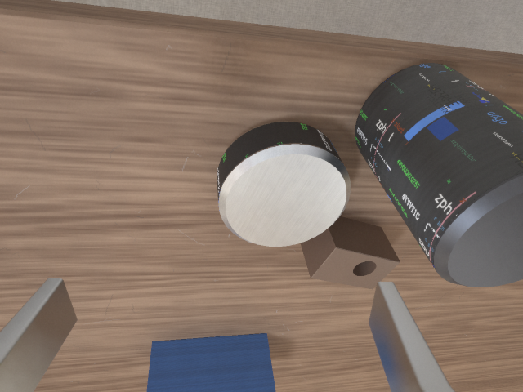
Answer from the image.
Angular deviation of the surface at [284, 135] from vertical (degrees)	0
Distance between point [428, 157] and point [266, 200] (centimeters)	9.3
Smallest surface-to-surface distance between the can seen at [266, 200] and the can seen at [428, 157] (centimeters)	1.4
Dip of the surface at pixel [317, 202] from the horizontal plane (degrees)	0
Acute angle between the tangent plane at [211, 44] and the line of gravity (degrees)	90
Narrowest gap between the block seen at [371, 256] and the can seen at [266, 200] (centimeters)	1.3
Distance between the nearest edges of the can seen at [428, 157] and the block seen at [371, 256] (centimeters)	5.5
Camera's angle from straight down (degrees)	41
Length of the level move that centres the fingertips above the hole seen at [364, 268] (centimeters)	16.5
